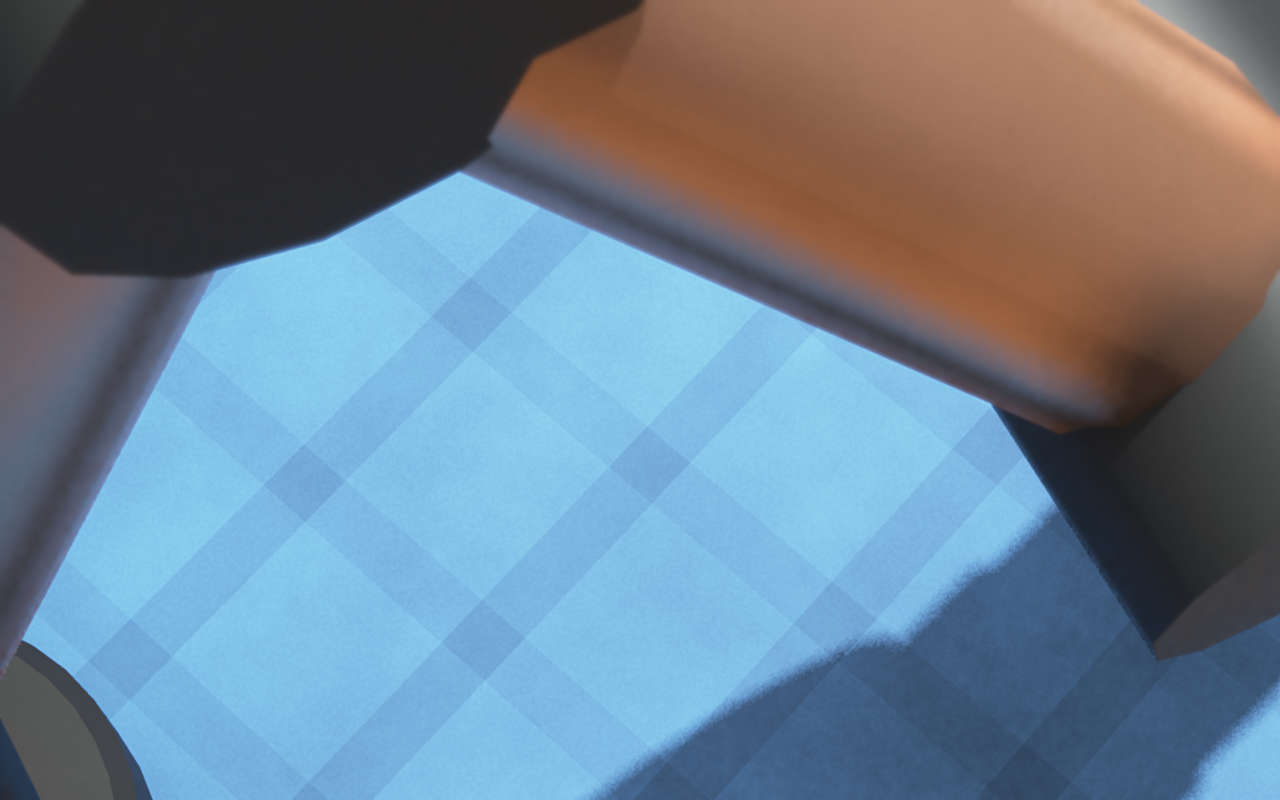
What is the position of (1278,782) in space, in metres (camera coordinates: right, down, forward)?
(0.133, 0.080, 0.585)

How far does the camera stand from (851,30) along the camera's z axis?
0.320m

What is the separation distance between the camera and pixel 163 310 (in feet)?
1.103

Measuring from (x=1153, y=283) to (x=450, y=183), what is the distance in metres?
0.290

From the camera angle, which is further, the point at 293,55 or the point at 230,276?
the point at 230,276

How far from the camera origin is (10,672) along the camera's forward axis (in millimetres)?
558

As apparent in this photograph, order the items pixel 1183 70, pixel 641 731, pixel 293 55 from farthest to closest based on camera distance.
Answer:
pixel 641 731
pixel 1183 70
pixel 293 55

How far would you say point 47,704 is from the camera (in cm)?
55.5

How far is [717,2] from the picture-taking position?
0.306 metres

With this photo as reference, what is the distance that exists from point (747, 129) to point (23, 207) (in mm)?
88

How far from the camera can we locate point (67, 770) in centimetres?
55.1

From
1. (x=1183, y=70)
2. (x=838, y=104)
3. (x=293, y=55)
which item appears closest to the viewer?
(x=293, y=55)

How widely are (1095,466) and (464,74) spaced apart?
0.141m

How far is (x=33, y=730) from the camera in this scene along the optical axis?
1.816 feet

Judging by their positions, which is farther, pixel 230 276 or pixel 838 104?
pixel 230 276

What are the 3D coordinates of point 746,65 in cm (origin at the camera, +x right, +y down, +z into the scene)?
(1.2, -3.7, 31.3)

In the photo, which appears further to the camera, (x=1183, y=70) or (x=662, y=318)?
(x=662, y=318)

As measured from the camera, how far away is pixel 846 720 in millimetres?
590

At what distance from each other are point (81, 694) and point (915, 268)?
26.8 centimetres

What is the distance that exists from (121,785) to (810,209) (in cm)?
27.0

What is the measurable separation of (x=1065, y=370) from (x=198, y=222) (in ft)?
0.441

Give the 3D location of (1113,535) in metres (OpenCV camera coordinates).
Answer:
(0.068, 0.019, 0.402)

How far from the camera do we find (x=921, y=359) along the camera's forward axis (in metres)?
0.374
